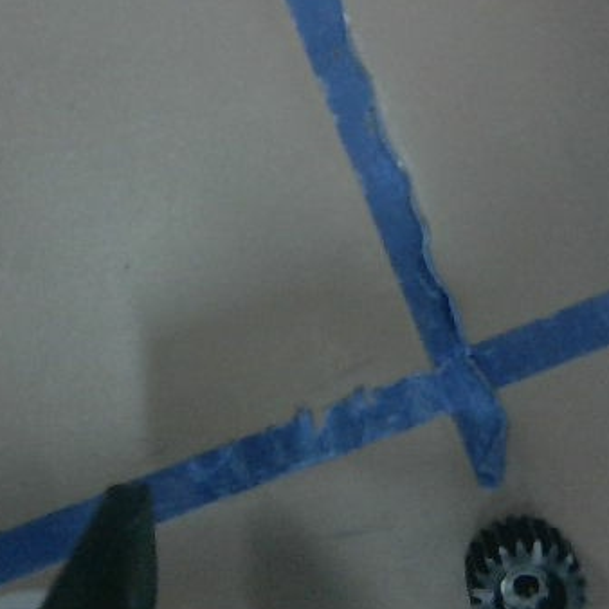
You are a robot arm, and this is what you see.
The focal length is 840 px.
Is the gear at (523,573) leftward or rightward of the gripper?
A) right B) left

A

